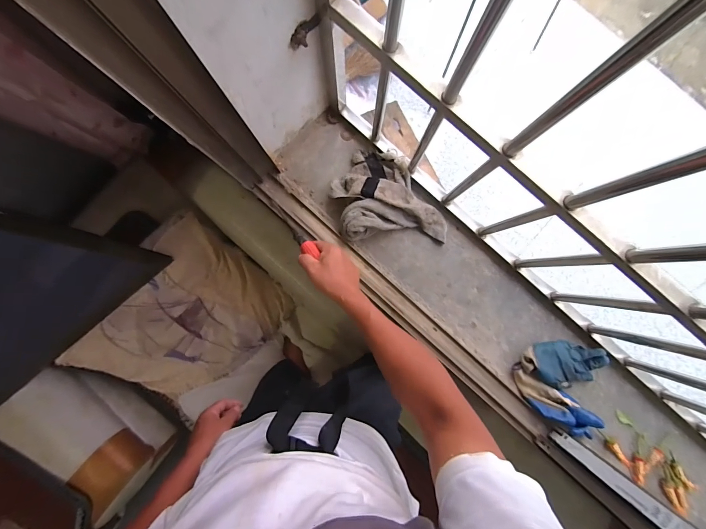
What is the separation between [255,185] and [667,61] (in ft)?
6.963

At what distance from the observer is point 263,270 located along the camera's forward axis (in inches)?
46.99

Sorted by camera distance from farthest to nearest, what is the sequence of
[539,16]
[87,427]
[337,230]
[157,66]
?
[539,16] → [87,427] → [337,230] → [157,66]

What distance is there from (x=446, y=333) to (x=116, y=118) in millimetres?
914

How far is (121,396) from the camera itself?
114.4 centimetres

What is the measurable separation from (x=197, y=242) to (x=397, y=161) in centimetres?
69.4

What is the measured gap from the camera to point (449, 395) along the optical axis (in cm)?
41.2

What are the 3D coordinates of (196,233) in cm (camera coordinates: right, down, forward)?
(-48.9, -9.8, 102.8)

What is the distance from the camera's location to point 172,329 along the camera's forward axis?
1041mm

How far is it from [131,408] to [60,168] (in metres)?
0.802

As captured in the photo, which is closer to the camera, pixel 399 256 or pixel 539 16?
pixel 399 256

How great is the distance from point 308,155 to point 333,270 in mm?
334

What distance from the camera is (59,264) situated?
0.982 m

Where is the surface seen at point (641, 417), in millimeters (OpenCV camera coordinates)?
(621, 330, 707)

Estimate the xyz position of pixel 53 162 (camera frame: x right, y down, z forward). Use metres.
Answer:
(-0.803, -0.274, 0.882)

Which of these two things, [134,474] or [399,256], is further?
[134,474]

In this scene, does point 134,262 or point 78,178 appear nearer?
point 78,178

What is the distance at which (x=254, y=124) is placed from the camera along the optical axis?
0.552m

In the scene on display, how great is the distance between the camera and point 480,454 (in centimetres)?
32.2

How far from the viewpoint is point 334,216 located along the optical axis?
72.2cm

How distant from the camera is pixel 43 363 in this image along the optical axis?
1039 millimetres

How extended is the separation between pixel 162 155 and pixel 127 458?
3.143 feet

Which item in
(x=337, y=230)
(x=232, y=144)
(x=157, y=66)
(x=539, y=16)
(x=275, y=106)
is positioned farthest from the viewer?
(x=539, y=16)
